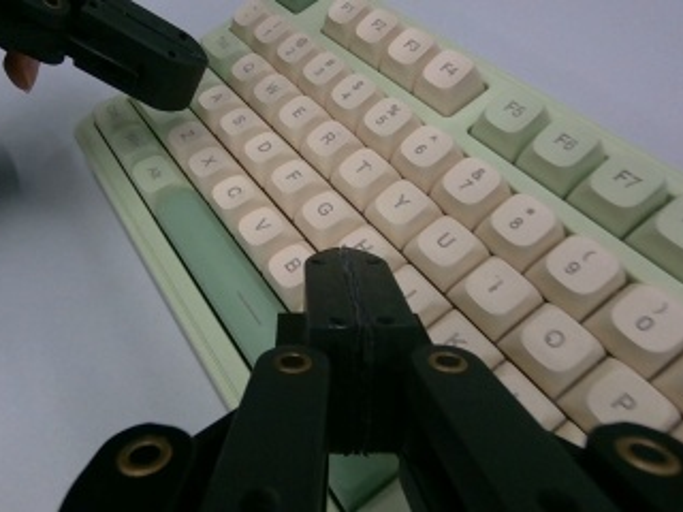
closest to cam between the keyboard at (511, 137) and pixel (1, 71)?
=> the keyboard at (511, 137)
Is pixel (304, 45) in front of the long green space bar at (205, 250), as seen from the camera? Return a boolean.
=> false
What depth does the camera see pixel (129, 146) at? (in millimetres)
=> approx. 180 mm
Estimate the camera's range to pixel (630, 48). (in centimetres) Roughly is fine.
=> approx. 21 cm
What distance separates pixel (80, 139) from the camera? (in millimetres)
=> approx. 197 mm
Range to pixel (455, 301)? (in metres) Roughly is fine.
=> approx. 0.13 m
